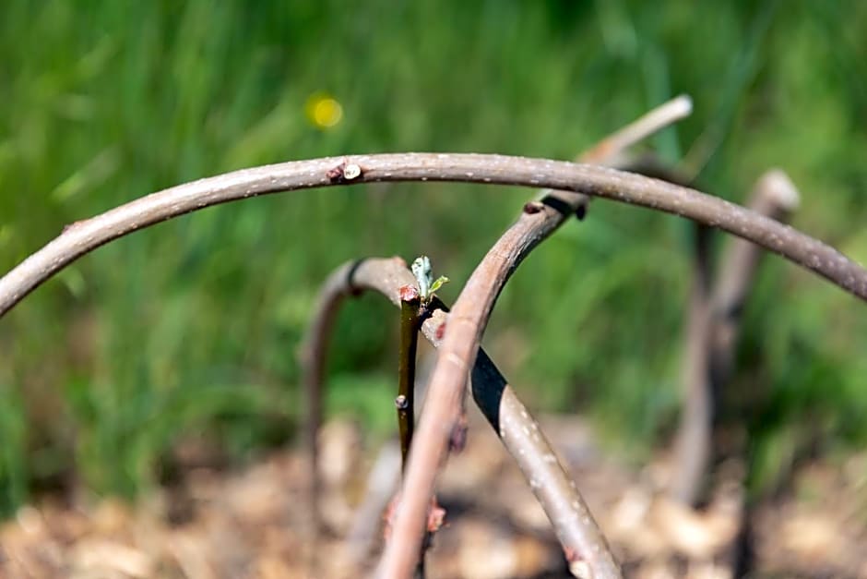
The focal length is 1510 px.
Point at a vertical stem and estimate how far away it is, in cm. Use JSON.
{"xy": [406, 367], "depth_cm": 50.3}
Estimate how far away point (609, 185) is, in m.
0.52
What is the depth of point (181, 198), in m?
0.50
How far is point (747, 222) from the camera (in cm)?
51.9
